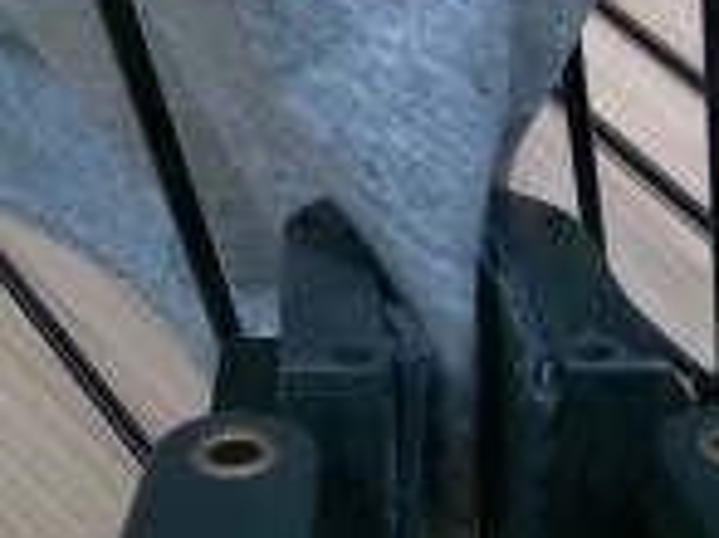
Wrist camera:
Prompt: What's the extra depth of point (667, 119) beyond the cloth seen at (447, 227)?
Response: About 15.8 centimeters.

Prompt: Report the point-to-point distance between point (506, 251) and point (158, 227).
Response: Just about 13.1 centimeters.

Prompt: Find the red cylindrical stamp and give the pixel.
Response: No red cylindrical stamp in view, so I can't say.

Prompt: Estimate, in the real 3D scene, the distance from point (134, 330) to point (168, 408).
Response: 1.8 centimeters

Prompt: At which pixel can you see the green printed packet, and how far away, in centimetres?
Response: I'd need a view that shows the green printed packet, and this one doesn't.

